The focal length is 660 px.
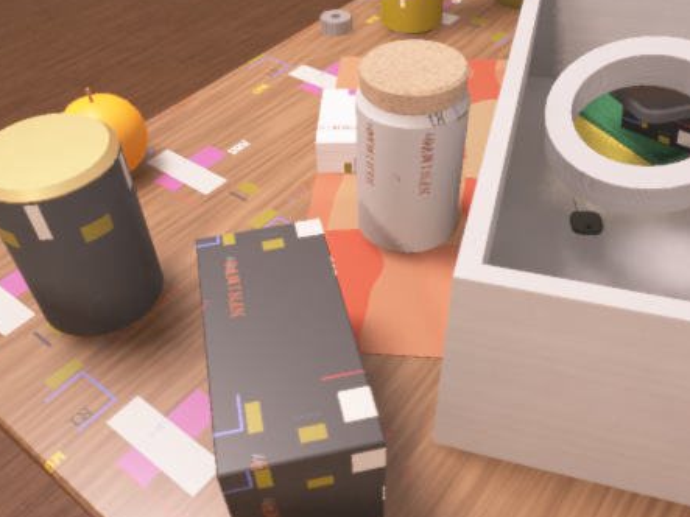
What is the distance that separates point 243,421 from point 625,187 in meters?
0.218

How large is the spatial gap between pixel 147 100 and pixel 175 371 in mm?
1810

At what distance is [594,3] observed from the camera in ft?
1.711

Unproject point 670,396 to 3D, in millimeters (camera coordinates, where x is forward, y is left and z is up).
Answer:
(255, -126, -54)

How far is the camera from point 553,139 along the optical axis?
0.354 m

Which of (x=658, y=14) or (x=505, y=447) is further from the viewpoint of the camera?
(x=658, y=14)

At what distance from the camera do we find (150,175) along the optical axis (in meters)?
0.497

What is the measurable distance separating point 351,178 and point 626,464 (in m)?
0.273

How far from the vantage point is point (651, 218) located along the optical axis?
0.439 meters

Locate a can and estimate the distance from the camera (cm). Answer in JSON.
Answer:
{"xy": [70, 221], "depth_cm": 32.3}

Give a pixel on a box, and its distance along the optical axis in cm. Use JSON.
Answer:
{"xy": [287, 388], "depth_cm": 26.6}

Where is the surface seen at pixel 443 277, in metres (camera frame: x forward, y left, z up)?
(0.410, -0.061, -0.012)

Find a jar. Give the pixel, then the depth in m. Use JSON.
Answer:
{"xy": [410, 144], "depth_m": 0.361}

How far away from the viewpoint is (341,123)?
486mm

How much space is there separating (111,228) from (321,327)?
0.430 ft

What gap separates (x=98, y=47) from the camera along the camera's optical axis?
2274mm

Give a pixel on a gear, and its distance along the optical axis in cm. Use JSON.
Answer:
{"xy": [335, 22], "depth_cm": 64.0}

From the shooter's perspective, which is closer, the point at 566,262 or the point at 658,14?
the point at 566,262

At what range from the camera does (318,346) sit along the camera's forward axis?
281 mm

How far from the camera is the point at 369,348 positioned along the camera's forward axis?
372 mm
